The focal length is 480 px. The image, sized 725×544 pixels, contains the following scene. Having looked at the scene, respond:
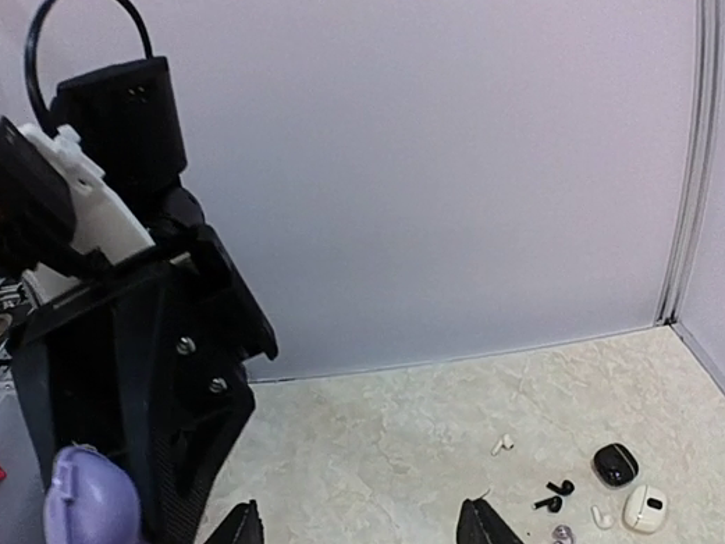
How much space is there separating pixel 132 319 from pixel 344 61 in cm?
46.1

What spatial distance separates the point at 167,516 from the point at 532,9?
0.59 metres

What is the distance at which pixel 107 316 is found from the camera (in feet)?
0.47

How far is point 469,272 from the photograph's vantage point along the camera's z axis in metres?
0.66

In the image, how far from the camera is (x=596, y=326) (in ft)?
2.35

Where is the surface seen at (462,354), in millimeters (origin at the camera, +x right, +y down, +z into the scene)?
(158, 129, 733)

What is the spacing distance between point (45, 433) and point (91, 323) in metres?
0.04

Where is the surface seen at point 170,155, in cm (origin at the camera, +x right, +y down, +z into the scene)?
(-9.2, -5.6, 21.1)

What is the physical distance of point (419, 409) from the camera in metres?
0.60

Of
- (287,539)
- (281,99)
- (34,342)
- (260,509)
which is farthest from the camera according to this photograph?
(281,99)

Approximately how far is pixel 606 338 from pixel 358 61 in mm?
533

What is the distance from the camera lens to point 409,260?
25.43 inches

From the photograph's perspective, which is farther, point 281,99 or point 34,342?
point 281,99

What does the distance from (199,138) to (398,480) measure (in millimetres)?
472

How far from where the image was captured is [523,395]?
23.26 inches

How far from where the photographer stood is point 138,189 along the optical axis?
0.20m

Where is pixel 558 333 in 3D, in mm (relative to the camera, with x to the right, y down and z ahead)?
(317, 98, 720)

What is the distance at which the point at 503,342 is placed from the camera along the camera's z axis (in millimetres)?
722

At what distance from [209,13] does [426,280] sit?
450 millimetres

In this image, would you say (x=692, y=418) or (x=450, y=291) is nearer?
(x=692, y=418)

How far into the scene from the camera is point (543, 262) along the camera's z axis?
655 mm

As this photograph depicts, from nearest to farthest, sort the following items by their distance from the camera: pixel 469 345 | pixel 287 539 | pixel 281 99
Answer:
pixel 287 539 < pixel 281 99 < pixel 469 345
